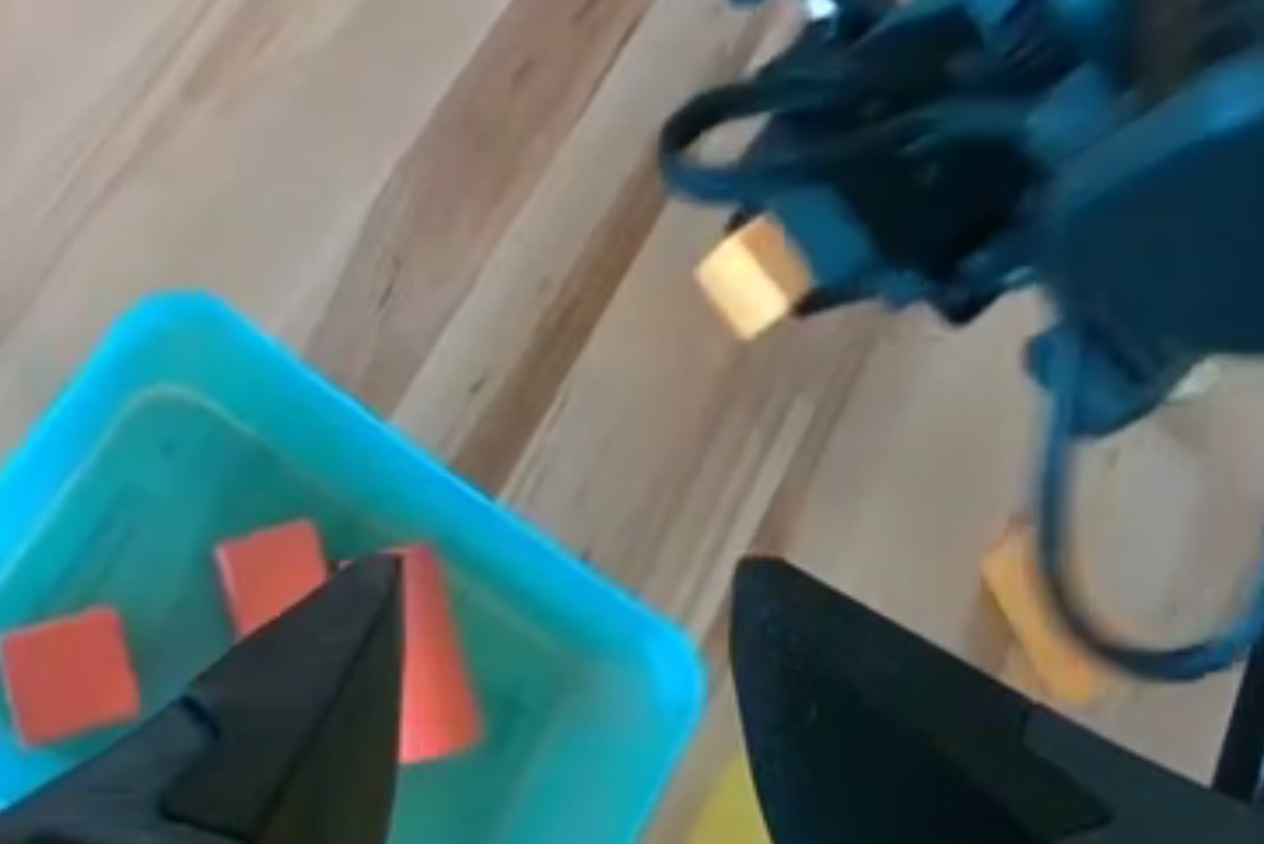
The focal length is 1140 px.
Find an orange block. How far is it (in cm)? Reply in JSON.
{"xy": [68, 667], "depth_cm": 29.5}
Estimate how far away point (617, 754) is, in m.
0.329
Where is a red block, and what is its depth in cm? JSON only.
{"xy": [442, 716], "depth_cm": 32.8}
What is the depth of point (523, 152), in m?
0.402
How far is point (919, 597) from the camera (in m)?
0.425
